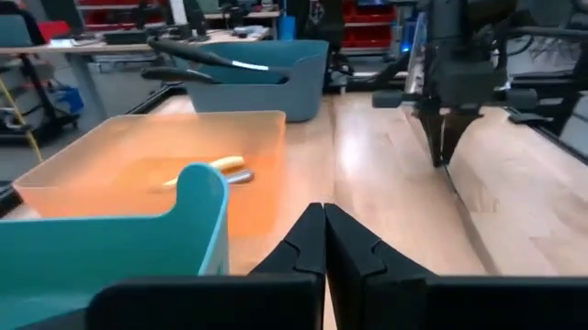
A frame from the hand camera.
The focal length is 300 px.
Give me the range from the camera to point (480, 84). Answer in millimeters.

Maybe 291 mm.

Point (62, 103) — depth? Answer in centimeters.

Around 315.9 cm.

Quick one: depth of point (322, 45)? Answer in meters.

I'd estimate 0.616 m.

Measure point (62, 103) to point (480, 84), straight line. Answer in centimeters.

Looks like 398.1 cm.

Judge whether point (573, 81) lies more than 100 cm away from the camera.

No.

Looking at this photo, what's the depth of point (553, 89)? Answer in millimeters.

678 mm or so.

